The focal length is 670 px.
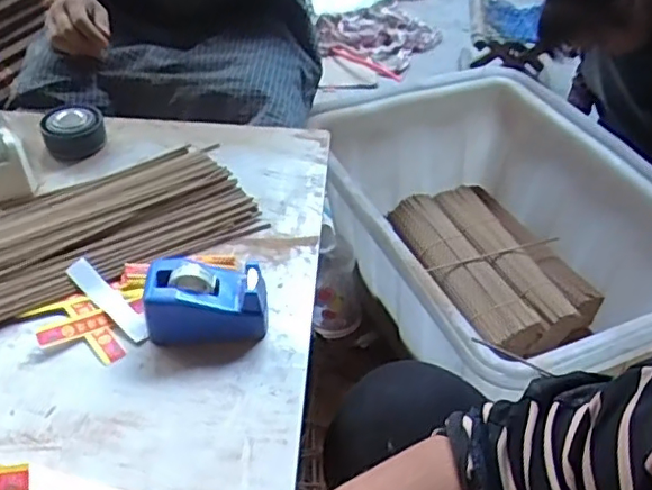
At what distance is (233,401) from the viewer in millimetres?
523

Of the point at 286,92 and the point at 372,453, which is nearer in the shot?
the point at 372,453

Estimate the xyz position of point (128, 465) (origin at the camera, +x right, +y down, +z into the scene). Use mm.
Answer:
(-141, 158, 479)

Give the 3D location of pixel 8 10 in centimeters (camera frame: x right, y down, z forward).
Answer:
(-57.5, -42.4, 120.9)

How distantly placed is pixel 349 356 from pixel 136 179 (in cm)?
50.6

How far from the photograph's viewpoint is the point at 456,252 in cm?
105.0

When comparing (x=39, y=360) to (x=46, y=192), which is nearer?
(x=39, y=360)

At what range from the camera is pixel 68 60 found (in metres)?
0.860

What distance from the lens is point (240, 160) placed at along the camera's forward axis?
74.5 cm

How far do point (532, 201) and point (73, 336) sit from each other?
0.794m

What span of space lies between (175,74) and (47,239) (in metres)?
0.334

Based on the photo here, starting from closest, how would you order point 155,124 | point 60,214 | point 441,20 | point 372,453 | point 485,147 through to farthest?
point 372,453
point 60,214
point 155,124
point 485,147
point 441,20

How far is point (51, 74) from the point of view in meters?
0.857

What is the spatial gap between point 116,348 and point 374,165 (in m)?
0.664

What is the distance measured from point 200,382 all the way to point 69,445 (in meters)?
0.105

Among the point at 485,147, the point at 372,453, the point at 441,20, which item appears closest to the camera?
the point at 372,453

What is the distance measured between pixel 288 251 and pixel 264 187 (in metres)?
0.103

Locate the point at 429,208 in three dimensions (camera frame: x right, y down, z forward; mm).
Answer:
(173, -61, 1114)

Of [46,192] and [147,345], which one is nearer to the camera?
[147,345]

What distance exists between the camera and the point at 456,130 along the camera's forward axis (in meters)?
1.121

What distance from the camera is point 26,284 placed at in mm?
593

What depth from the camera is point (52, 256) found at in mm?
618

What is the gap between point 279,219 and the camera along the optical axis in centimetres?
67.7
